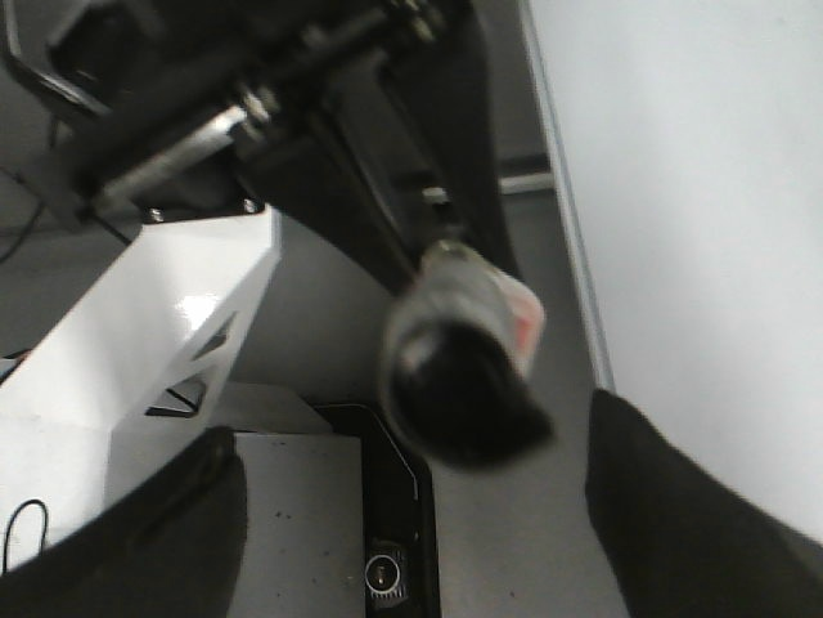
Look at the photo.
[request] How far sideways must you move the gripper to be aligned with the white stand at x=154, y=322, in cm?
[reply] 20.4 centimetres to the left
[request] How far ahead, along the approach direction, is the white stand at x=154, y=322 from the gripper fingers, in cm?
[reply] ~36.0 centimetres
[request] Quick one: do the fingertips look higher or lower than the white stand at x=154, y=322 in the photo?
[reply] lower
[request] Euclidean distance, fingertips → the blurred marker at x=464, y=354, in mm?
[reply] ~32 millimetres
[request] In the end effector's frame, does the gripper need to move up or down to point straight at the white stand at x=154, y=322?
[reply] down
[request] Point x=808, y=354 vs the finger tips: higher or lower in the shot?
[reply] higher
